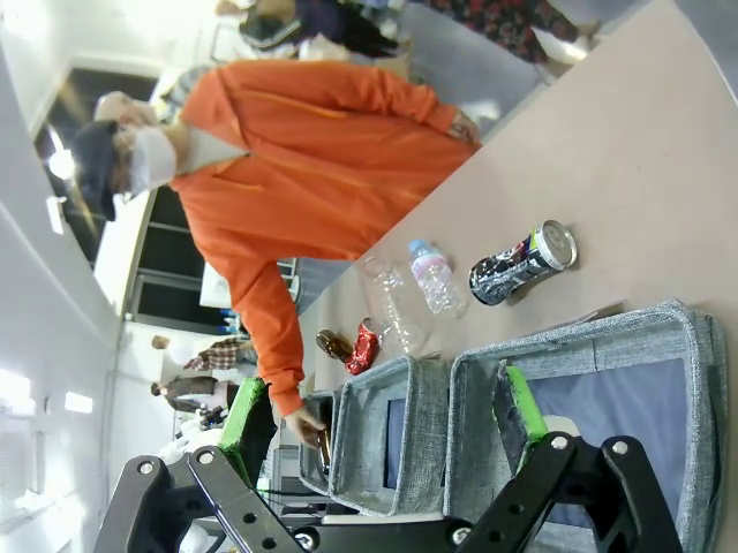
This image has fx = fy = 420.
1. The Can basket at (577, 334) and the spot at (294, 154): which one is nearer to the camera? Reply in plain English.
I'd say the Can basket at (577, 334).
2. how about the black can at (521, 263), is it farther than 30 centimeters from the camera
yes
3. Which is the closer of the two, the spot at (216, 308) or the spot at (354, 434)? Reply in plain English.
The spot at (354, 434), it seems.
